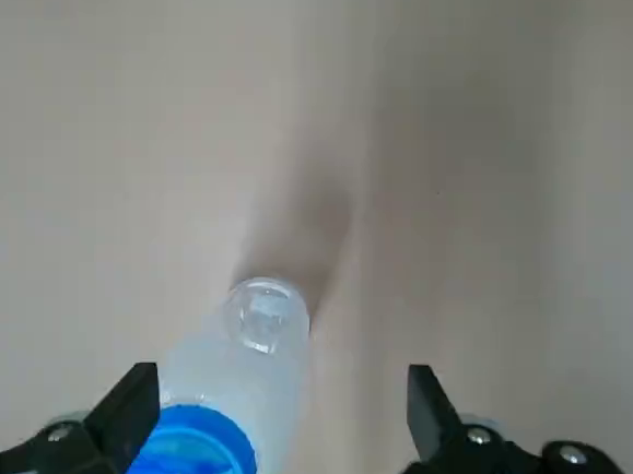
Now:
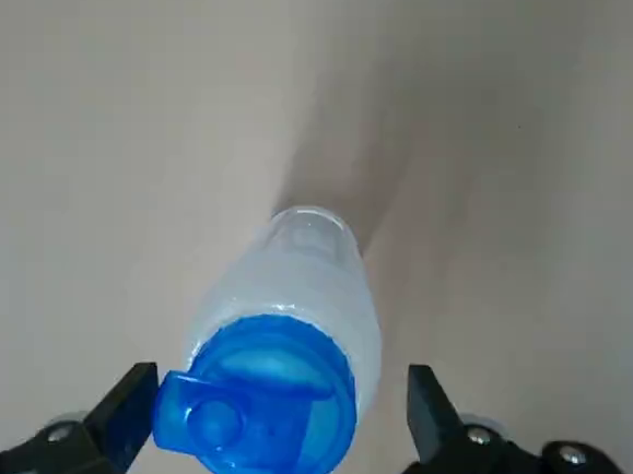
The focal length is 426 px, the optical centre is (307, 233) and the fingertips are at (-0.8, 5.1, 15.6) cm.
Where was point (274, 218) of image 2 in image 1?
[232, 290]
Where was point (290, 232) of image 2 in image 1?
[244, 302]
